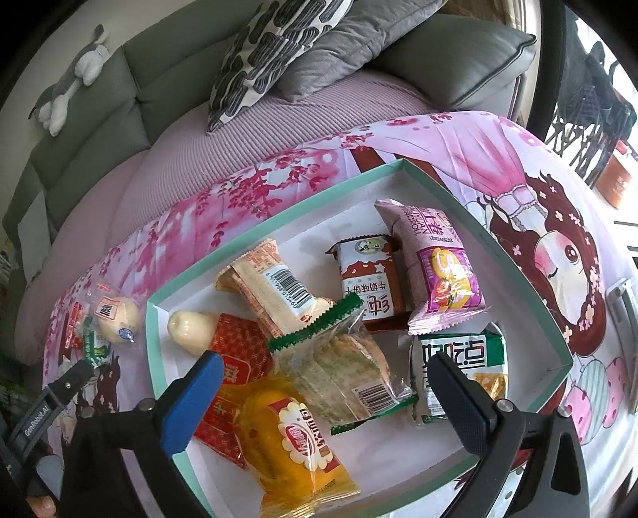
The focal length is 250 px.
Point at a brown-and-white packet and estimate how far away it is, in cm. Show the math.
Location: (369, 279)
Edges: (342, 289), (399, 279)
Span in the image = √((399 − 342)² + (289 − 279)²) = 58 px
True span ≈ 3.9 cm
Depth = focal length × true span ÷ span in the image = 250 × 3.9 ÷ 58 = 16.8 cm
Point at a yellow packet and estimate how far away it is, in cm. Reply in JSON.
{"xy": [297, 434], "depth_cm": 11.2}
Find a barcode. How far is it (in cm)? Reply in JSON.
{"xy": [275, 287], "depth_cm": 15.9}
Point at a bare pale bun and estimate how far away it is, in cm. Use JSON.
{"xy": [191, 329], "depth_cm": 17.2}
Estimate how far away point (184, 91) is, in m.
0.538
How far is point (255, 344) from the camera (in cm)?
17.9
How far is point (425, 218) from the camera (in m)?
0.158
